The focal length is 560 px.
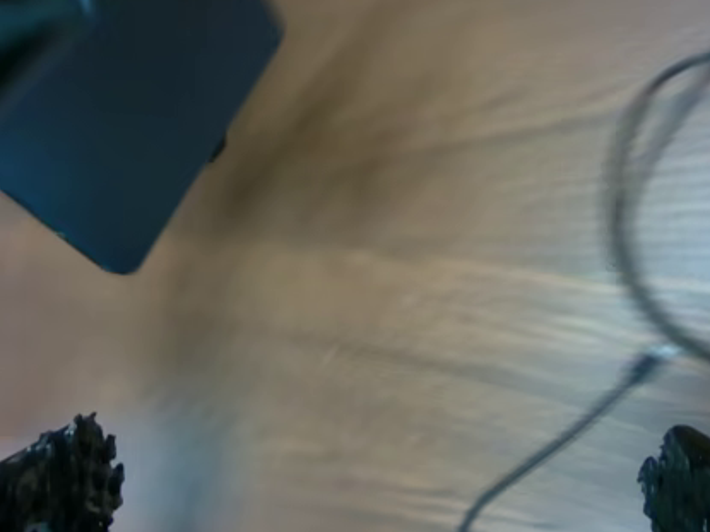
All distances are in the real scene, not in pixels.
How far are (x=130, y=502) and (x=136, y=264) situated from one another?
1.605ft

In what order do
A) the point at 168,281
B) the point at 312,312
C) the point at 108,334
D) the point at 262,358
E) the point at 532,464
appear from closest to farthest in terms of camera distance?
1. the point at 532,464
2. the point at 312,312
3. the point at 262,358
4. the point at 168,281
5. the point at 108,334

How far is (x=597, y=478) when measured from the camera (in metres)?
0.337

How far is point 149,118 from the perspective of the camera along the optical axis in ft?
0.720

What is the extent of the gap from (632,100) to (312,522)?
1.320 ft

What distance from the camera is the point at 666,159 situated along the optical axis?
0.322 m

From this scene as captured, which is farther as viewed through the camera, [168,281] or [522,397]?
[168,281]

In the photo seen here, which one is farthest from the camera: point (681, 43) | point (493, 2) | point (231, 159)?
point (231, 159)

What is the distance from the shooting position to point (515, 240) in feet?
1.234

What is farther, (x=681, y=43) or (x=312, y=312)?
(x=312, y=312)

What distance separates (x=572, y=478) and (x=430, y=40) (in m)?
0.331

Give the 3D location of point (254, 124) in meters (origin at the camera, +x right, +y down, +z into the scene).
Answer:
(-0.096, -0.137, 0.536)

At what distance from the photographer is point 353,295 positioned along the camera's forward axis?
0.455 metres

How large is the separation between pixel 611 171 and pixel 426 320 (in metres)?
0.166

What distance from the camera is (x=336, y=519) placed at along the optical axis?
454 millimetres

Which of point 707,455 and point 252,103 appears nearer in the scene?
point 707,455

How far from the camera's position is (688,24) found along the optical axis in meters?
0.318

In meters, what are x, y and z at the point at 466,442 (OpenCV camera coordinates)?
(0.079, 0.124, 0.390)

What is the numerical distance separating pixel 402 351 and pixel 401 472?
0.297ft

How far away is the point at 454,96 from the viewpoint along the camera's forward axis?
0.410 metres

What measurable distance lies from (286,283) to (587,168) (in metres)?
0.270

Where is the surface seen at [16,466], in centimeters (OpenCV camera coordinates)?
(-4.4, 2.6, 7.7)

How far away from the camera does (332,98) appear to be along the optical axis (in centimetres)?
48.0
